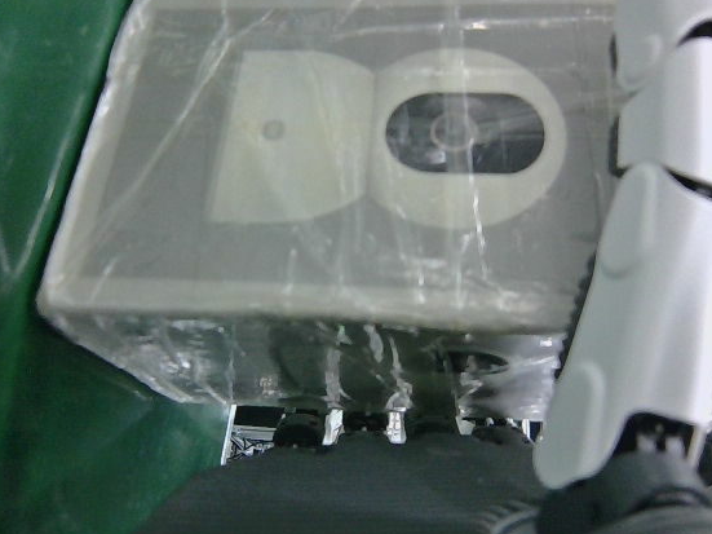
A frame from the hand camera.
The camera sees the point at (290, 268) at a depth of 0.108 meters.
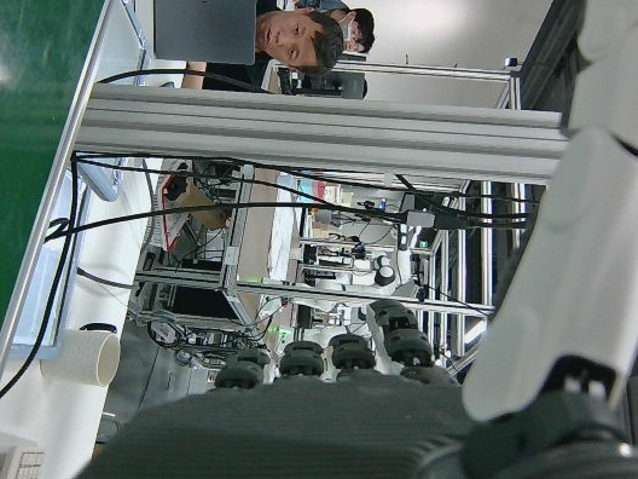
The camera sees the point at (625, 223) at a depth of 0.069 meters.
